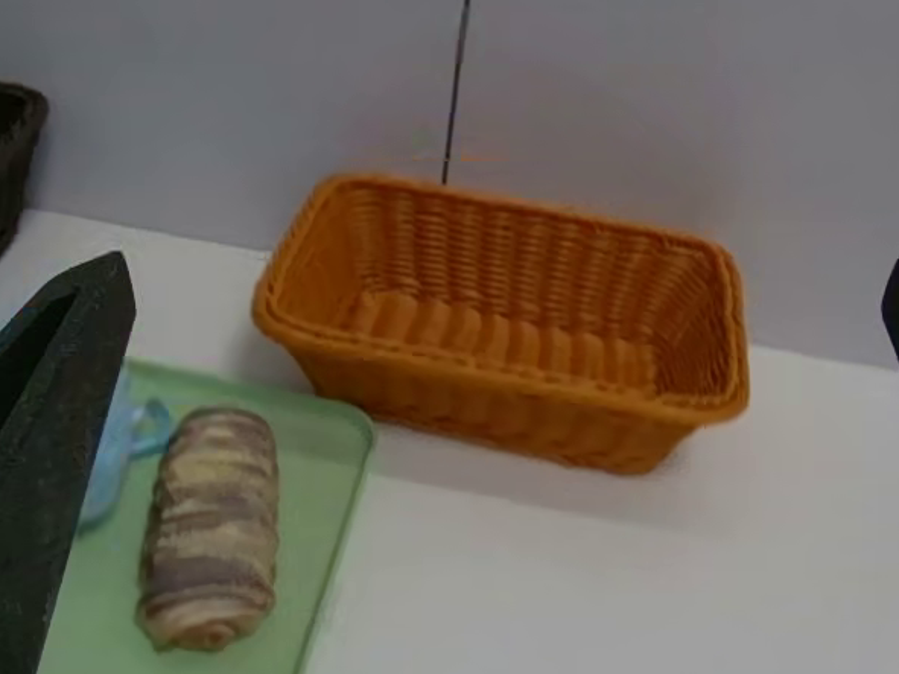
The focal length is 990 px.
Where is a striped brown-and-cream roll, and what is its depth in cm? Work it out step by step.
Location: (212, 507)
Edges: (148, 525), (277, 532)
Apparent span = √((277 - 148)² + (532 - 525)²) = 129 px
True span ≈ 6.6 cm
Distance from the camera = focal length · true span / apparent span = 990 · 6.6 / 129 = 50.7 cm
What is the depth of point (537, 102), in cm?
66.0
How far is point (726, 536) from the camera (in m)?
0.59
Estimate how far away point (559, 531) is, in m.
0.58
